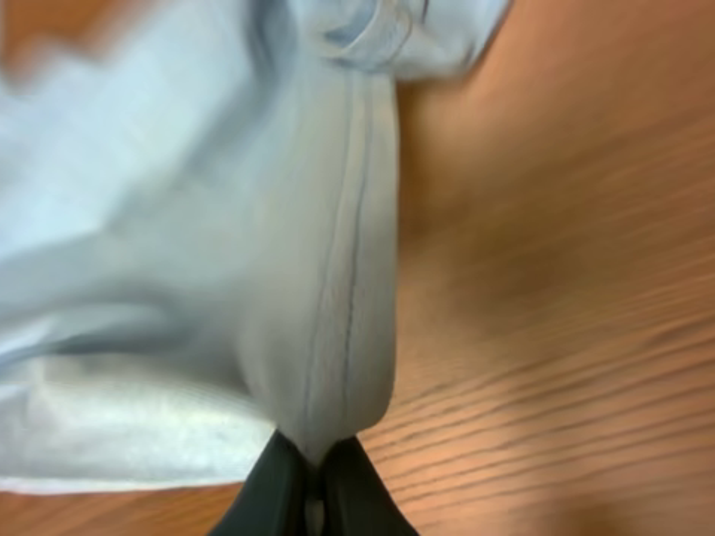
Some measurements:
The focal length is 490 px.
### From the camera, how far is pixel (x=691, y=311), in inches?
9.4in

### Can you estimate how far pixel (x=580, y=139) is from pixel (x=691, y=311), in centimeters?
9.6cm

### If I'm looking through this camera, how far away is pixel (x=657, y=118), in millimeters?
220mm

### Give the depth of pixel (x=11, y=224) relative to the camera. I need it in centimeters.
29.2cm

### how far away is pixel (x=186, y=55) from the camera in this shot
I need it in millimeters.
243mm

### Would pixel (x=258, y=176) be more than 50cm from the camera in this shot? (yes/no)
No

